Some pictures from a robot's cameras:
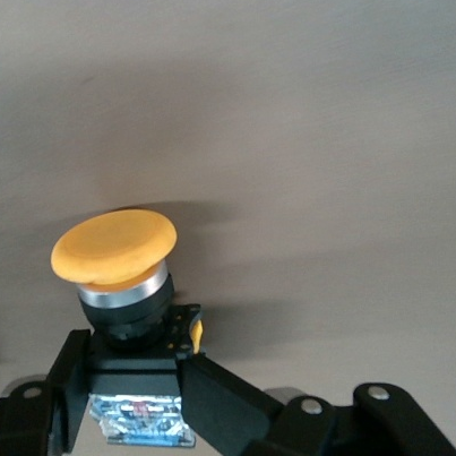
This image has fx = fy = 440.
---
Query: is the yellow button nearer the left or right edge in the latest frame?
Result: left
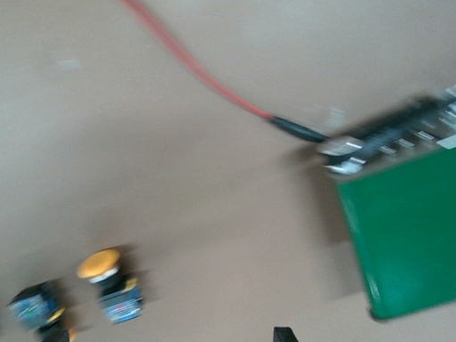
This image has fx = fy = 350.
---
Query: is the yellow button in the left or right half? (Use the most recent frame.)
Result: left
